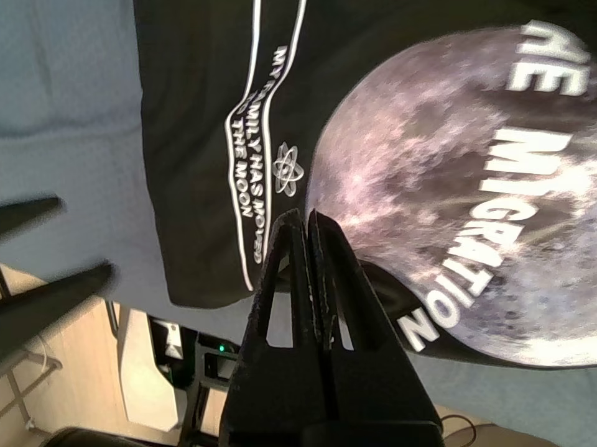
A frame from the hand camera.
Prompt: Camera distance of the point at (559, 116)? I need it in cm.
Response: about 12.9 cm

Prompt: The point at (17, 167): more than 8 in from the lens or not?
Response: yep

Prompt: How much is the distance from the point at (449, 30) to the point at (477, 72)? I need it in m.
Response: about 0.021 m

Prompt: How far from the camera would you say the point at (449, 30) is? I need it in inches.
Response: about 5.7 in

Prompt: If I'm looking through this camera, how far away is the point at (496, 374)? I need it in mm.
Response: about 295 mm

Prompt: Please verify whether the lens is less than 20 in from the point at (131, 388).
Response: nope

